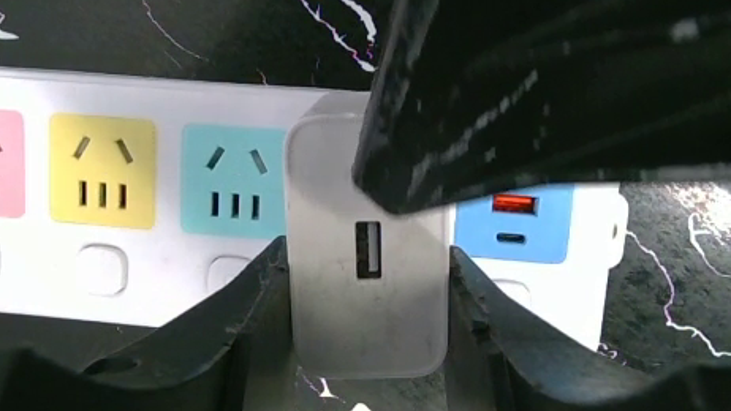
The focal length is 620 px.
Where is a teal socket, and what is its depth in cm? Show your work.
Position in the image: (234, 179)
Edge pixels: (231, 235), (233, 125)
Apparent size = √((233 - 231)² + (235 - 125)²) = 110 px
True size ≈ 3.4 cm
Depth = focal length × true size / apparent size = 620 × 3.4 / 110 = 19.2 cm
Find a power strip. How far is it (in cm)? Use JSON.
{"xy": [32, 286], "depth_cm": 19.4}
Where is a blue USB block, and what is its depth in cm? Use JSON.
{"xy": [530, 226], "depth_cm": 18.3}
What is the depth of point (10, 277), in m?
0.194
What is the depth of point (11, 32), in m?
0.214
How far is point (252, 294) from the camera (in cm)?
10.6
